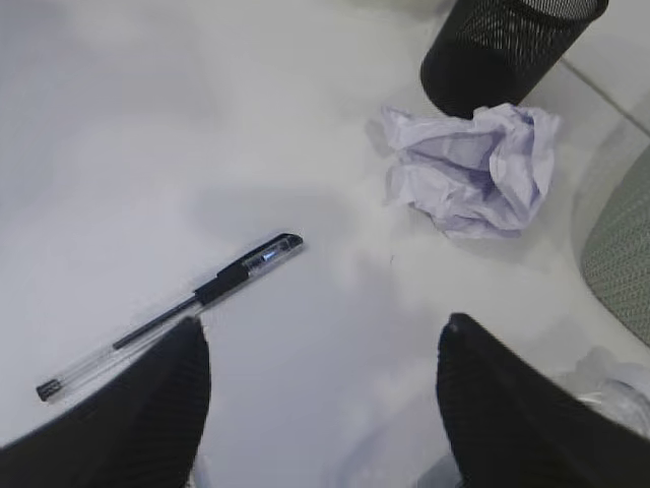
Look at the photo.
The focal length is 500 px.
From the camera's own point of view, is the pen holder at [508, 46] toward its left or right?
right
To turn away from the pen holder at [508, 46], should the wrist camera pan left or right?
left
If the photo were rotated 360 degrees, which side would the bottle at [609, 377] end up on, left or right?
right
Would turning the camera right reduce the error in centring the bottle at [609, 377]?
yes
